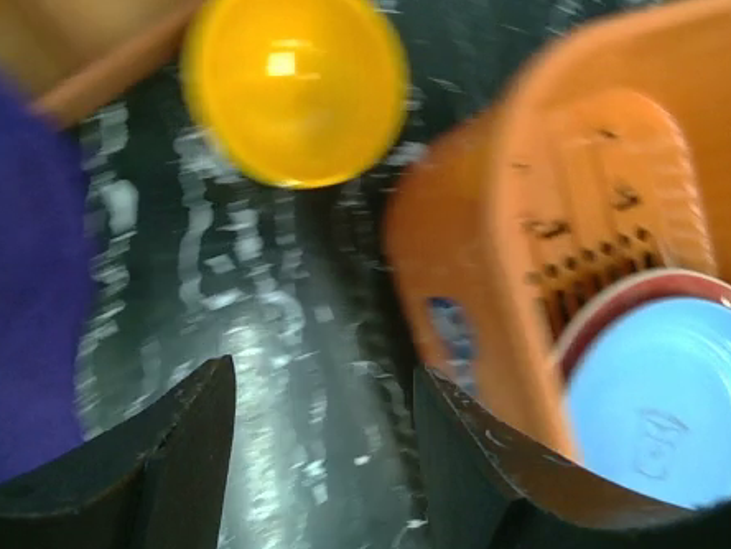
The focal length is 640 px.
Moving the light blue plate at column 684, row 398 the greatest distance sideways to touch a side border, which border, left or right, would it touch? left
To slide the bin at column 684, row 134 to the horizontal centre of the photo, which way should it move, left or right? left
